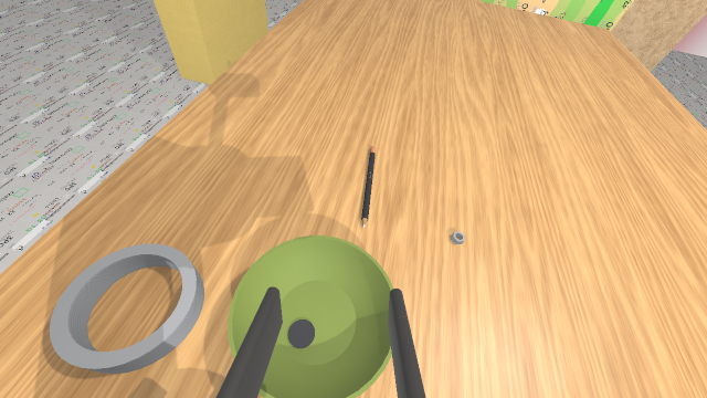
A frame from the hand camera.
The camera's distance to the nut at (460, 236) is greater than its distance to the bowl at (334, 309) by 6.9 centimeters.
From the camera's viewpoint, the closer of the pen at (368, 186) and the coin at (302, 334) is the coin.
The scene depth at the point at (34, 154) is 133.5 centimeters.
